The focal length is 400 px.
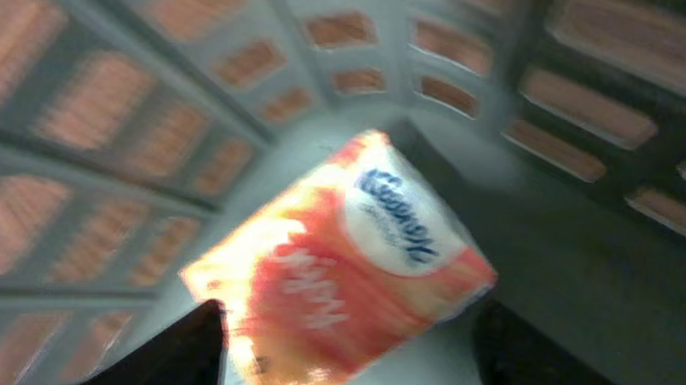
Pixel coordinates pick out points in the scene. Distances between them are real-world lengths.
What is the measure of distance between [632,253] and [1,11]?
0.15 meters

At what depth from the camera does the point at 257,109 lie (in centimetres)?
12.4

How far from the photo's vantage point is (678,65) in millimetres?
61

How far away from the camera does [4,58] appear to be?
0.235ft

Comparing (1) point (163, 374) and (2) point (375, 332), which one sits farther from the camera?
(2) point (375, 332)

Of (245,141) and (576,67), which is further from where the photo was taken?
(245,141)

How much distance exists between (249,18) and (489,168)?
0.08 m

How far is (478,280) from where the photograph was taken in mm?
95

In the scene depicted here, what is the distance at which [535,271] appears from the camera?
11.6 cm

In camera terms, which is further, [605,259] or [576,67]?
[605,259]

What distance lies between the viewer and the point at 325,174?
11.7 centimetres

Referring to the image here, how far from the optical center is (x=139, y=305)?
0.13 metres

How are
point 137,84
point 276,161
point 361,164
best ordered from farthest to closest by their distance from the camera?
1. point 276,161
2. point 361,164
3. point 137,84

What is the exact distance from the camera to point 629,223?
0.11 meters

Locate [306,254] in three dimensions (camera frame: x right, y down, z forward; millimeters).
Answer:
(-10, 17, 109)

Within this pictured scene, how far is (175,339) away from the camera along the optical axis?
0.08 m

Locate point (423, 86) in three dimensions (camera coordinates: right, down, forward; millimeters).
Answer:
(24, -32, 118)

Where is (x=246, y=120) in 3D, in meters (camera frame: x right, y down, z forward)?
(-0.030, -0.023, 0.124)

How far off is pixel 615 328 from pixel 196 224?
131 millimetres

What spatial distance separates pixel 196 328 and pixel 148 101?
0.06m

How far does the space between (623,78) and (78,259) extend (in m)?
0.13

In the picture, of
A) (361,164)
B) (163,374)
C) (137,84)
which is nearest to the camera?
(163,374)

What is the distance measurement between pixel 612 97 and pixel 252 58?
8.7cm
